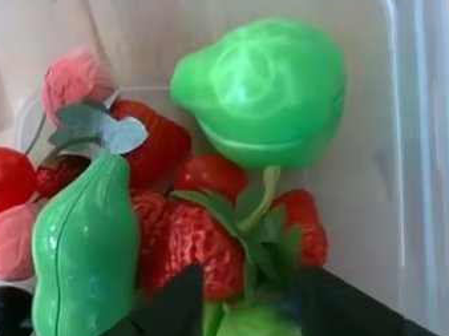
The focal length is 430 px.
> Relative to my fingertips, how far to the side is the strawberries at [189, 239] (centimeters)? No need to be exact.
2 cm left
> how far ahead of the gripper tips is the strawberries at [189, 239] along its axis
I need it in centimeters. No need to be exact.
approx. 2 cm
